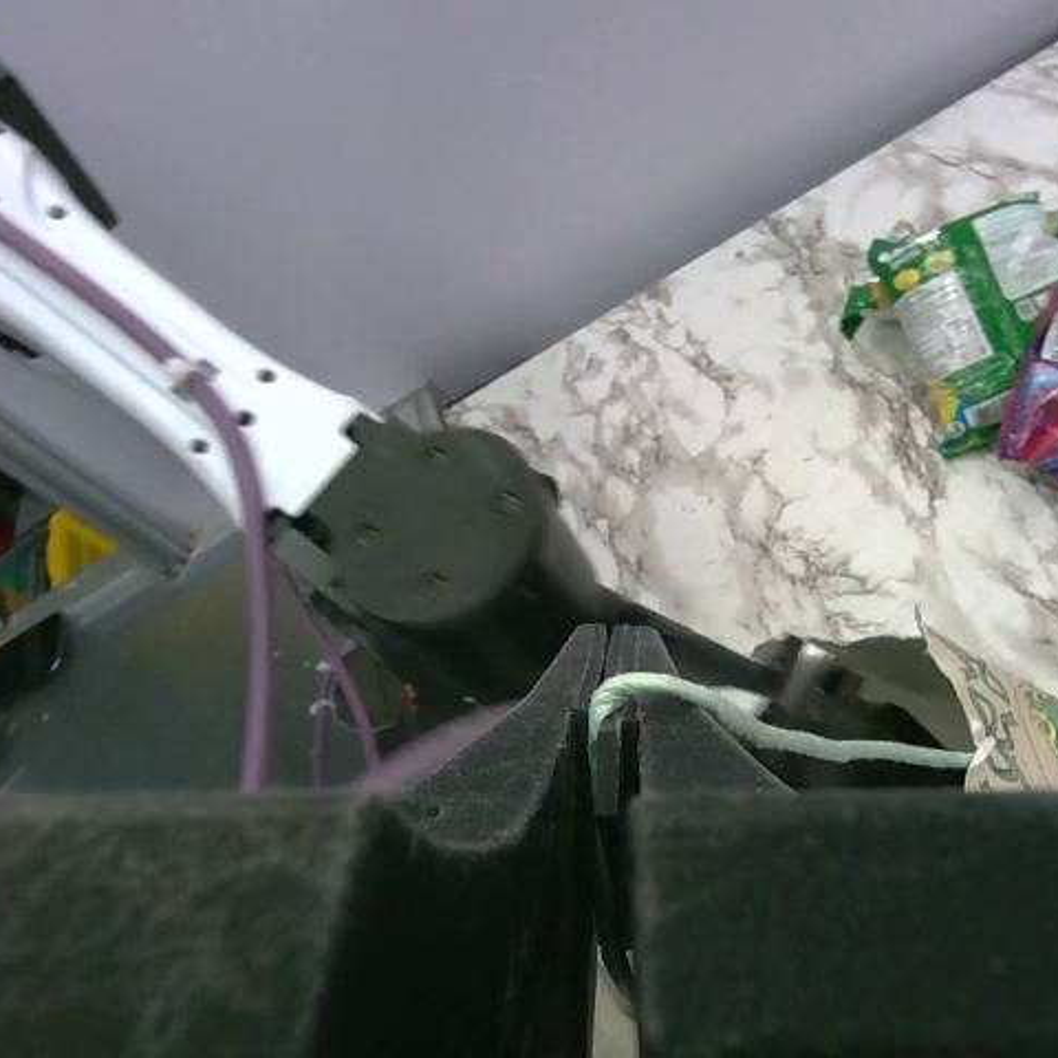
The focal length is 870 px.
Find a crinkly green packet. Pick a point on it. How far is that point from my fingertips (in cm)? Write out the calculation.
Where the fingertips would meet: at (612, 639), depth ≈ 14.9 cm
Crinkly green packet: at (968, 285), depth ≈ 54.6 cm
Forward = object depth - fingertip depth = 54.6 - 14.9 = 39.7 cm
Right of the fingertips ≈ 20.7 cm
Down from the fingertips ≈ -17.5 cm
Distance = sqrt(forward^2 + right^2 + down^2) = sqrt(39.7^2 + 20.7^2 + (-17.5)^2) = 48.1 cm
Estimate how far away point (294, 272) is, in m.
0.714
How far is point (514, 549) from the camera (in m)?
0.211
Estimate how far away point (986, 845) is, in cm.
3.3
